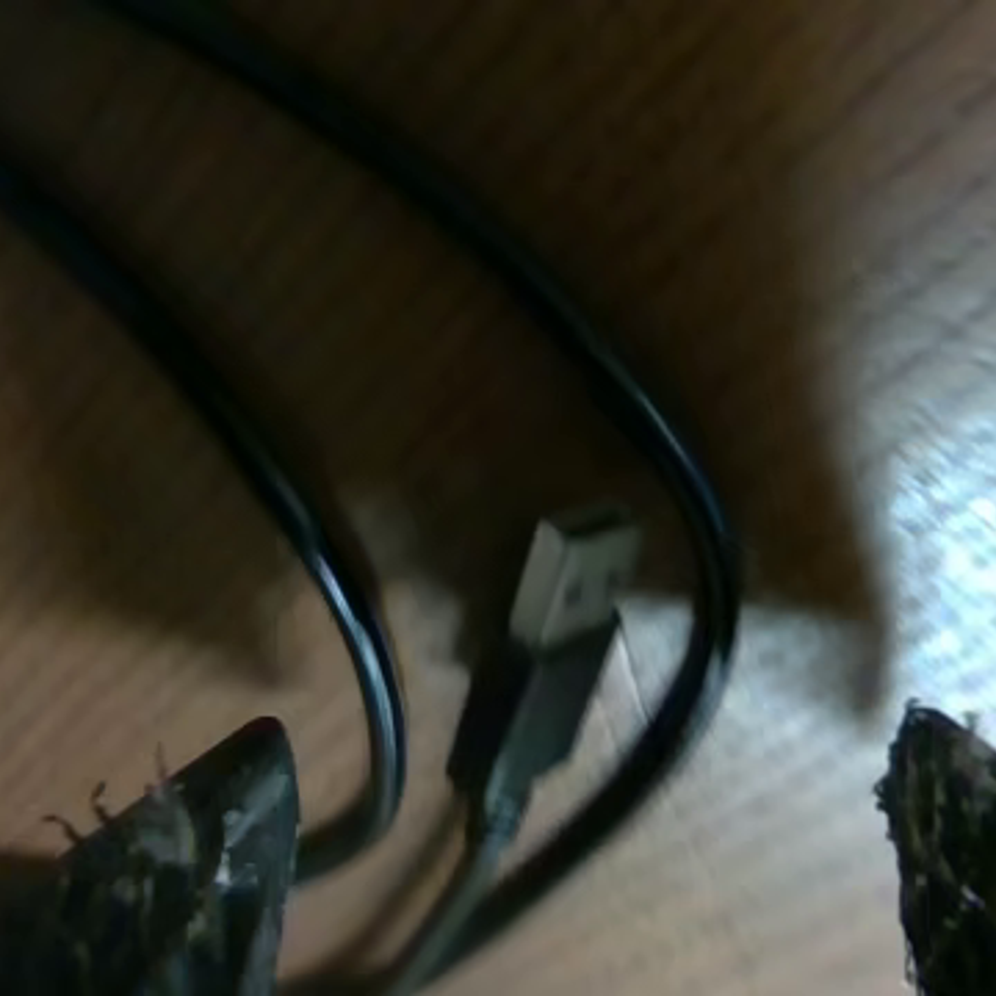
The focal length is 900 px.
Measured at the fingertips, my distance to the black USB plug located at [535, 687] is 1.6 cm.
